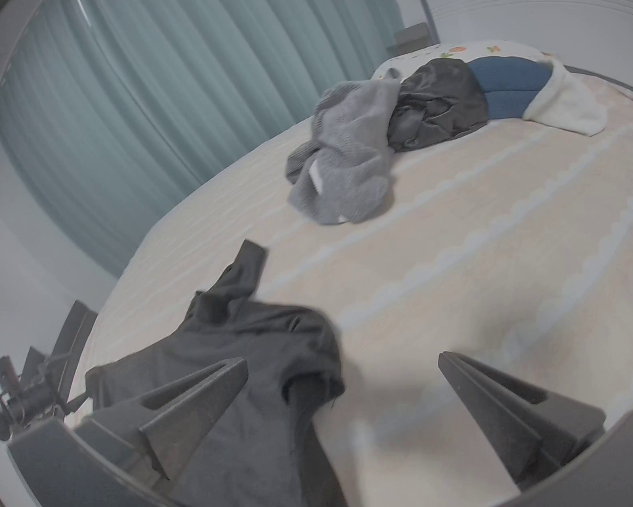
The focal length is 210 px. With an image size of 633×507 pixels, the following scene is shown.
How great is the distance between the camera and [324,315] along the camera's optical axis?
0.162 meters

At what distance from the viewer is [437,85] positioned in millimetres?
209

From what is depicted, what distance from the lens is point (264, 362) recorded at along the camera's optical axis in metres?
0.146

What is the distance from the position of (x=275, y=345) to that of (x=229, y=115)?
1.432 m

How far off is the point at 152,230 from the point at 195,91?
2.844ft

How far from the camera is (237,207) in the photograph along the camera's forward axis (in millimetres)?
442

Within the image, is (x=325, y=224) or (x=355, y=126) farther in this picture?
(x=325, y=224)

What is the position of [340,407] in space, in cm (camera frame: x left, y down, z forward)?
(-1.3, 9.5, 11.1)

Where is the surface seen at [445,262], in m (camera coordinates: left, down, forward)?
(-0.096, 0.007, 0.138)

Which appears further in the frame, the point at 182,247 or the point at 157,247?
the point at 157,247

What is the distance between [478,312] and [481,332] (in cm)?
1.3

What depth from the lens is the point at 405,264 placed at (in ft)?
0.510

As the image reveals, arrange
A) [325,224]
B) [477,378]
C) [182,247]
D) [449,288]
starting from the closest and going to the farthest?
1. [477,378]
2. [449,288]
3. [325,224]
4. [182,247]

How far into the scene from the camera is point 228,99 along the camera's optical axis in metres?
1.052

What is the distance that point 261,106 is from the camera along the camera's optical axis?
111.4 centimetres

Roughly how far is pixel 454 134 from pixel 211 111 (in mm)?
1393

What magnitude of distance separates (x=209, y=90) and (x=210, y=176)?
570mm

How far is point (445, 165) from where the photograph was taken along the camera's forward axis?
0.690ft

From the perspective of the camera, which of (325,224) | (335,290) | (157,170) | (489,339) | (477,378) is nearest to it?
(477,378)

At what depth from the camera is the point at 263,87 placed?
3.417 feet

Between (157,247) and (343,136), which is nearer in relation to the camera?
(343,136)

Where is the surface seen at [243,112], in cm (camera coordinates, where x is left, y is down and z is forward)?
(46.8, -86.2, 112.0)

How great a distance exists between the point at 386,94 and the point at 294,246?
223mm
